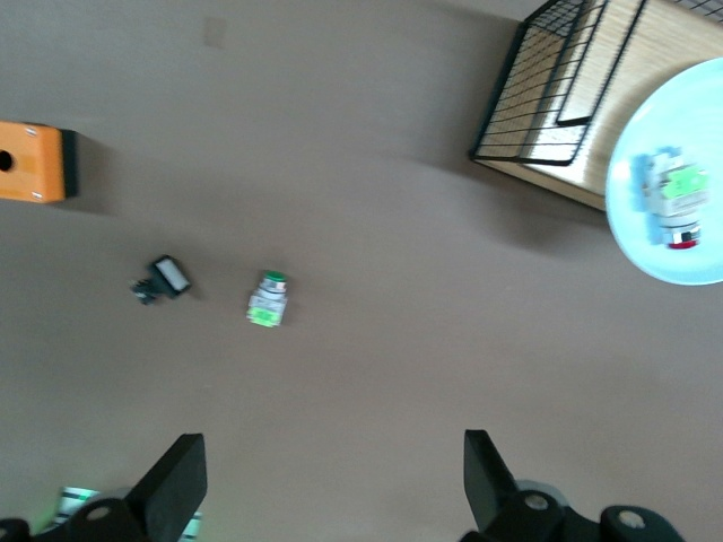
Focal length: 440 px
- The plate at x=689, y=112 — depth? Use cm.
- about 35.7cm
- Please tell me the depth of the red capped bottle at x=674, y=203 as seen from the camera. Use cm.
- about 35.2cm
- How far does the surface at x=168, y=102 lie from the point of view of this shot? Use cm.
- about 48.9cm
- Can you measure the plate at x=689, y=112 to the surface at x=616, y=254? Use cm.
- about 23.6cm
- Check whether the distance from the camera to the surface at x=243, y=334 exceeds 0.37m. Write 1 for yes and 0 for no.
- 1
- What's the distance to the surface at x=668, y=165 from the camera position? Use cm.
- about 35.1cm
